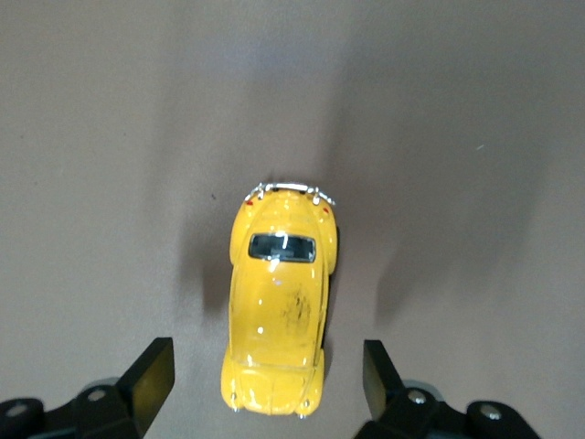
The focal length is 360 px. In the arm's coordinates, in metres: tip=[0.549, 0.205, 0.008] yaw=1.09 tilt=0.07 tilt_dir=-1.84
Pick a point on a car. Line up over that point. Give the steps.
Car: at (279, 315)
Where the gripper would land: (271, 349)
Offset right in the image ≈ 0.006 m
Offset up in the image ≈ 0.025 m
Image right, in the arm's axes = (cos(yaw), sin(yaw)) = (cos(1.09), sin(1.09)) = (0.462, 0.887)
Image up, in the arm's axes = (-sin(yaw), cos(yaw)) = (-0.887, 0.462)
Move = offset right * image right + offset up * image up = 0.006 * (0.462, 0.887) + 0.025 * (-0.887, 0.462) = (-0.019, 0.017) m
New position = tip + move = (0.549, 0.205) + (-0.019, 0.017) = (0.530, 0.222) m
Distance to move = sqrt((-0.019)^2 + 0.017^2) = 0.025 m
Lined up to begin with (within 0.02 m)? 0.025 >= 0.02, so no
